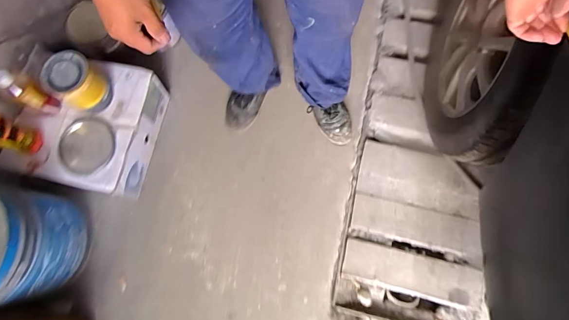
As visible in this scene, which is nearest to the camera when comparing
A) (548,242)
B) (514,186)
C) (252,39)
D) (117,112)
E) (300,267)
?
(548,242)

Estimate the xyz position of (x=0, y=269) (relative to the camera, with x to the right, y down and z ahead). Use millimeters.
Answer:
(-552, 211, 645)

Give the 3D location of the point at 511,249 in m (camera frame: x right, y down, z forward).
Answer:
(0.343, 0.134, 0.571)

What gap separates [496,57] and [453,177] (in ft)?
1.347

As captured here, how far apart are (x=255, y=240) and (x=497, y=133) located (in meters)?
0.651

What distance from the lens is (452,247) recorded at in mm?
1031

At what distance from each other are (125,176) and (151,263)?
0.873 feet

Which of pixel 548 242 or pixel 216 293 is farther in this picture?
pixel 216 293

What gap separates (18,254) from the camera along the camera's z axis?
67.7 cm

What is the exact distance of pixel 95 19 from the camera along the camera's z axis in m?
1.073

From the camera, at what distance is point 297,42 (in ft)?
2.529

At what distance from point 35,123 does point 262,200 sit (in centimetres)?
65.3

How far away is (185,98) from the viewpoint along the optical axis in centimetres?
109.2

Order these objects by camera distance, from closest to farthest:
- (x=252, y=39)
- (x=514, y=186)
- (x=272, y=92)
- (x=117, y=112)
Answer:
(x=514, y=186) < (x=252, y=39) < (x=117, y=112) < (x=272, y=92)

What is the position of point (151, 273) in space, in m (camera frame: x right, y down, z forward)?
(-0.380, 0.321, 0.978)

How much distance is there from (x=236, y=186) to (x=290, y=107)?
29.9 cm

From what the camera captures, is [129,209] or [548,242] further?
[129,209]

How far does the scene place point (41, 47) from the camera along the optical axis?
3.104 ft

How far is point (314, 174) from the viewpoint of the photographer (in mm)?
1053

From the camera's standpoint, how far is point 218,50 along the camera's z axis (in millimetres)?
751

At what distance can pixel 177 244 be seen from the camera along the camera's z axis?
1.004m

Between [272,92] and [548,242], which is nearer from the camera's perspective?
[548,242]

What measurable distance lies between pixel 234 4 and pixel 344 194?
25.15 inches
